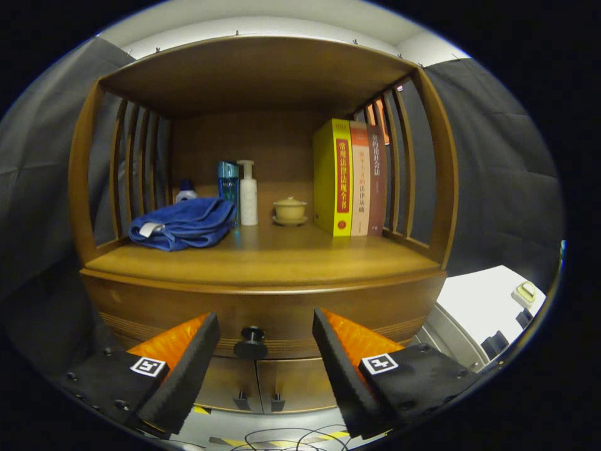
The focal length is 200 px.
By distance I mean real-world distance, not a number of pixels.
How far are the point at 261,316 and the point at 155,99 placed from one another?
552mm

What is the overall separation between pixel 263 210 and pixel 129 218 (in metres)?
0.337

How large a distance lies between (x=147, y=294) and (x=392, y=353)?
0.253m

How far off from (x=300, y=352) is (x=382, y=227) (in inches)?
12.84

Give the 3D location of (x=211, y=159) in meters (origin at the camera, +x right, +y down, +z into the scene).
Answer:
(-0.238, -0.214, 0.501)

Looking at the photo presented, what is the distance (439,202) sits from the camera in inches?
10.02

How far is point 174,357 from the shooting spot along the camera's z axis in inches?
2.66

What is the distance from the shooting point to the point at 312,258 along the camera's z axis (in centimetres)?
28.2

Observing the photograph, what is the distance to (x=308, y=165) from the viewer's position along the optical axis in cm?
53.8

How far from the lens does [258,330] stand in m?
0.204

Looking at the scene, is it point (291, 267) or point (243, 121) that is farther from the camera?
point (243, 121)

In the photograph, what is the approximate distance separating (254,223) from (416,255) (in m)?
0.371

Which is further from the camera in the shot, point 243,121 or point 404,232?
point 243,121

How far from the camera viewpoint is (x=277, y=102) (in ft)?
1.475

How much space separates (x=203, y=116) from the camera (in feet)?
1.556

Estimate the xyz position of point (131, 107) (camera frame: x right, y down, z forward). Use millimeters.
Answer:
(-366, -327, 266)

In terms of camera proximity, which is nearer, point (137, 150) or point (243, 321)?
point (243, 321)

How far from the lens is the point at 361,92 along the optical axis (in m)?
0.375

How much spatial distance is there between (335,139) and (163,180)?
457 mm

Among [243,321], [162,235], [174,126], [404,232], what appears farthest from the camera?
[174,126]

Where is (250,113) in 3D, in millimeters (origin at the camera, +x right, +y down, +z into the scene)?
(-128, -370, 494)

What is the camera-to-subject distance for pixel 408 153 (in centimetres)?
32.9

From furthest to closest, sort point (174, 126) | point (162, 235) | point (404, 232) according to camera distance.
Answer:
1. point (174, 126)
2. point (404, 232)
3. point (162, 235)
